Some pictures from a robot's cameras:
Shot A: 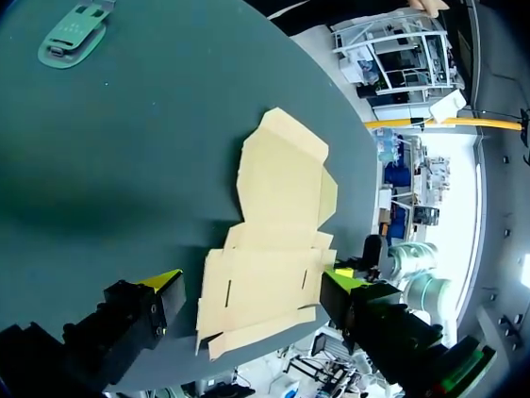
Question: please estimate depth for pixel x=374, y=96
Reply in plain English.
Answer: About 263 cm.

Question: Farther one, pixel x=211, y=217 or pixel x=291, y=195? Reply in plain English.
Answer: That would be pixel x=291, y=195.

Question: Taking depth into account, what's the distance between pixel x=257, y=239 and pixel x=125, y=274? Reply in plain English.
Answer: Around 19 cm, point to point.

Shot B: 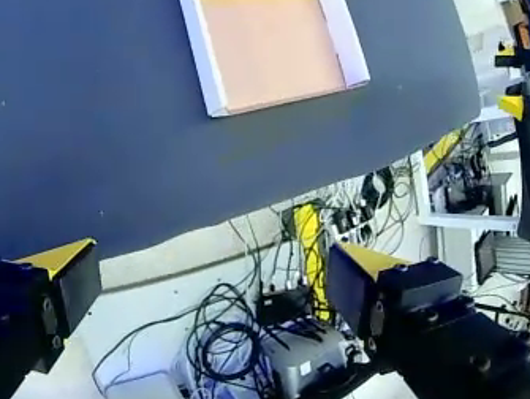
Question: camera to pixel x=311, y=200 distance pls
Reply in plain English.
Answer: 129 cm or so.

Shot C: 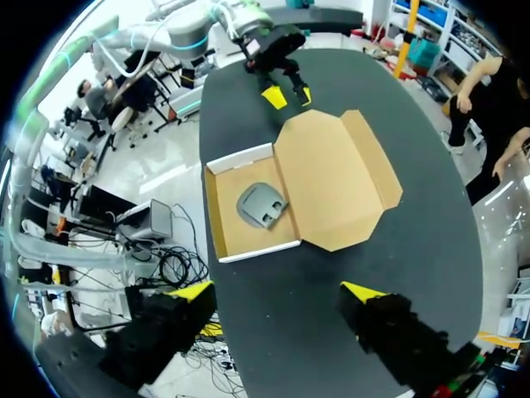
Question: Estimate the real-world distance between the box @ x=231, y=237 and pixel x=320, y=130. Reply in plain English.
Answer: Roughly 26 cm in a straight line.

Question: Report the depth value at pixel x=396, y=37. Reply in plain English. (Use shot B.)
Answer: It's roughly 46 cm from the lens.

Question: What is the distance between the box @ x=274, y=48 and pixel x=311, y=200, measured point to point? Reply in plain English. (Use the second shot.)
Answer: approx 97 cm

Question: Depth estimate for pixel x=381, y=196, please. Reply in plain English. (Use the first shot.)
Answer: Its depth is about 351 cm.

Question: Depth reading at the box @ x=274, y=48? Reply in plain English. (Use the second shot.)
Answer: Somewhere near 35 cm.

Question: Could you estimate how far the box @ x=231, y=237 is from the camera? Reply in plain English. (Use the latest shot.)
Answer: Somewhere near 34 cm.

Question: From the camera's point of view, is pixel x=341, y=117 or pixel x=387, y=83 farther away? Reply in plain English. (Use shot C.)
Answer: Pixel x=387, y=83 sits farther back.

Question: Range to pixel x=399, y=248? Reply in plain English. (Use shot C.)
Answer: Estimated at 27 cm.

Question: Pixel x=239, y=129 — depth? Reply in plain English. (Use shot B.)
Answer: Roughly 34 cm.

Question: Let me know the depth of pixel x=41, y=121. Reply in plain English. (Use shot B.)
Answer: 24 cm from the camera.

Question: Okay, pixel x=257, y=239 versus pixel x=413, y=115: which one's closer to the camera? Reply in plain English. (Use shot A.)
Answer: The nearer one is pixel x=257, y=239.

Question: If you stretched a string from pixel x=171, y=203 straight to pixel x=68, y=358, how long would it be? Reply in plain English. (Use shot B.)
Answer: 98 cm or so.

